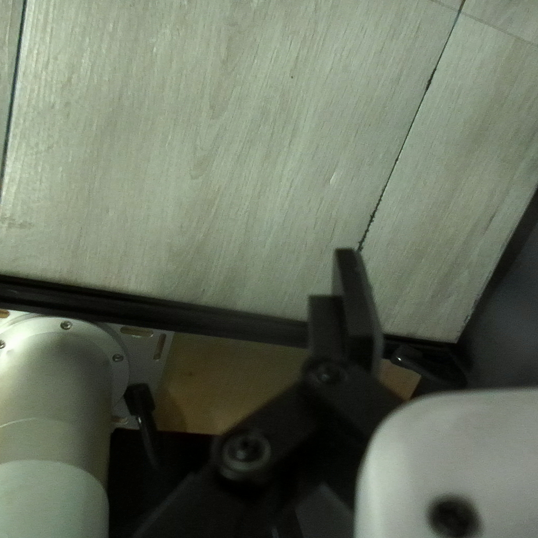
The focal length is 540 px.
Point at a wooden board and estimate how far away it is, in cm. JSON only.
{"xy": [507, 90], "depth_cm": 46.3}
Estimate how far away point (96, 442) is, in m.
0.373
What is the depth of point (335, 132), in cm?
44.3
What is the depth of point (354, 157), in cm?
45.7
